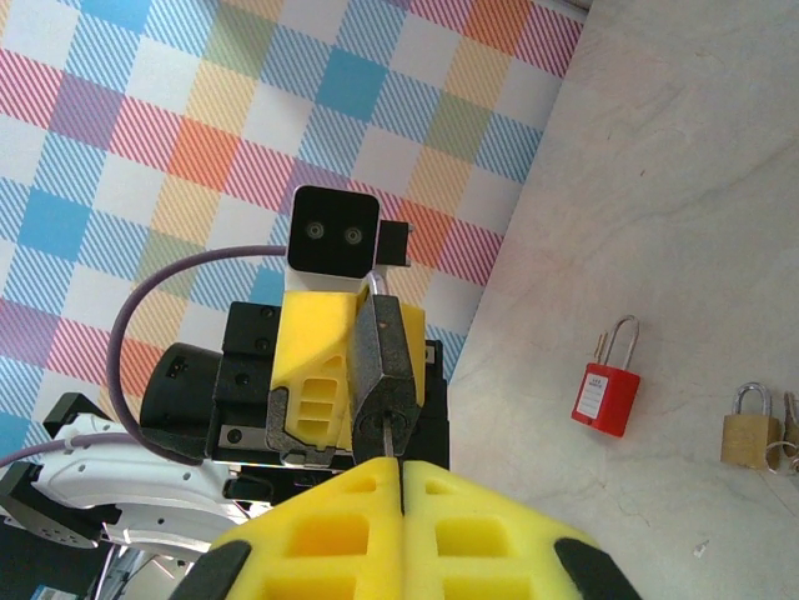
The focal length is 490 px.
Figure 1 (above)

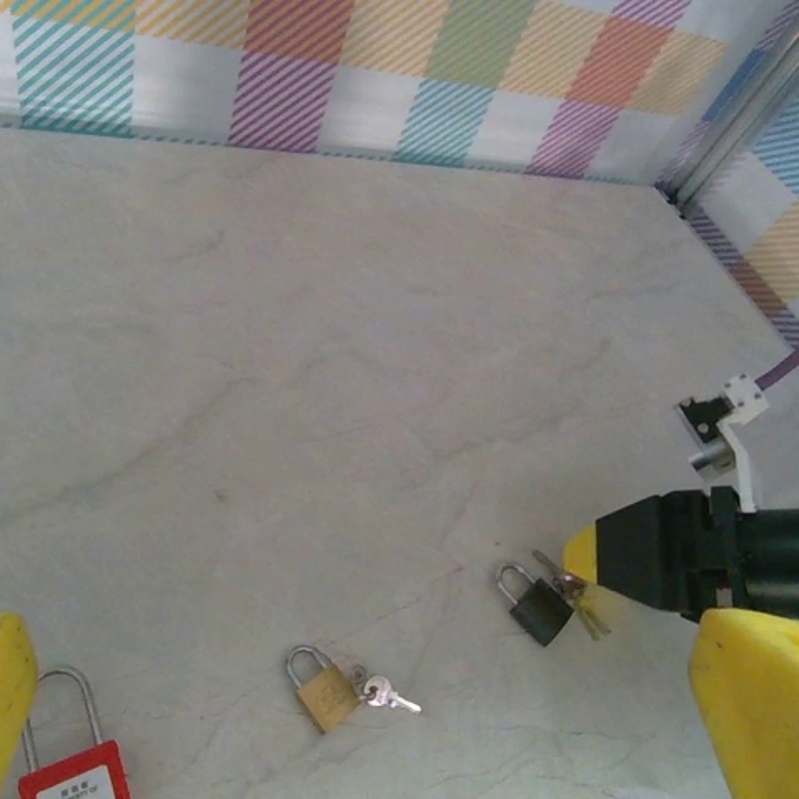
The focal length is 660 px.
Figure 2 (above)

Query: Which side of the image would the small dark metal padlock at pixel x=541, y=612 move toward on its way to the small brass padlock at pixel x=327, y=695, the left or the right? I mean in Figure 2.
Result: left
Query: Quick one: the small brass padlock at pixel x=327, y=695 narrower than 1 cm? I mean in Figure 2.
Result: no
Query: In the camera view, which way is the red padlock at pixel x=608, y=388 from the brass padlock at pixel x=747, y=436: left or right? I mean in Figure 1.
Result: left
